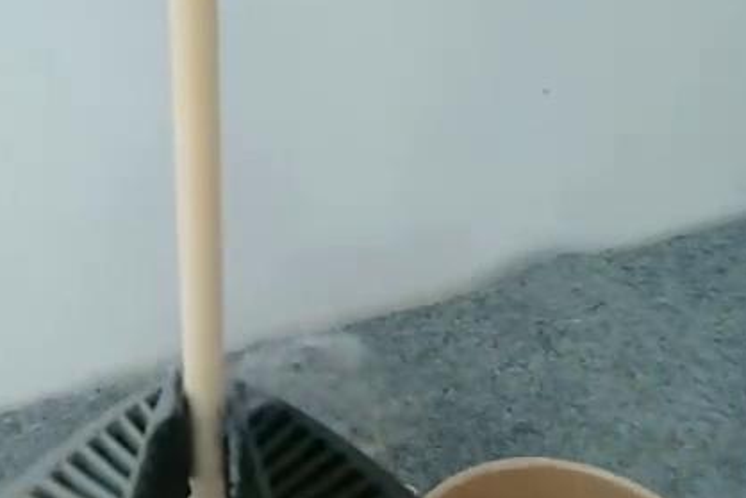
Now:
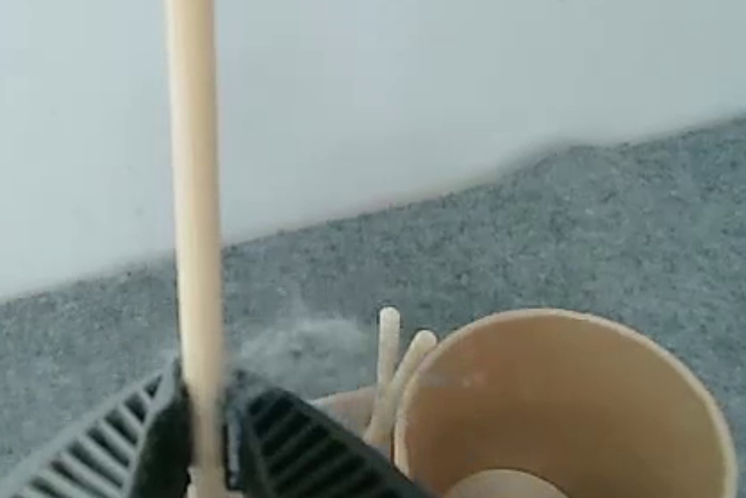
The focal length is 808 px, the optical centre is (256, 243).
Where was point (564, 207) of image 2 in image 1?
[551, 317]
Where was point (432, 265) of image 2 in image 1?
[418, 378]
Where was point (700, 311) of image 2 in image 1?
[699, 426]
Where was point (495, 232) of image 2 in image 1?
[482, 343]
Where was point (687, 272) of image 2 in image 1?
[683, 384]
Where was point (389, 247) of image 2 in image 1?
[373, 359]
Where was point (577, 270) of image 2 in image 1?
[569, 383]
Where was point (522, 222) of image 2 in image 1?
[509, 332]
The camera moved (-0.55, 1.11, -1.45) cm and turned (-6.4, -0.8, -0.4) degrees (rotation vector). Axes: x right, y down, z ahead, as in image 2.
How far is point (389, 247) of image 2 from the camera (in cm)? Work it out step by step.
Same point in image 1: (373, 359)
Lens distortion: small
Without the rotation = (373, 359) rotated by (6.4, 0.8, 0.4) degrees = (383, 269)
Shift in y = 269 - 247 = 22 px
Pixels from centre = 269 - 243 = 26 px
Depth = (focal length * move down - pixels from centre * move ahead) / shift = (808 * 1.11 - 26 * (-1.45)) / 22 = (896.88 - (-37.7)) / 22 = 934.58 / 22 = 42.5 cm
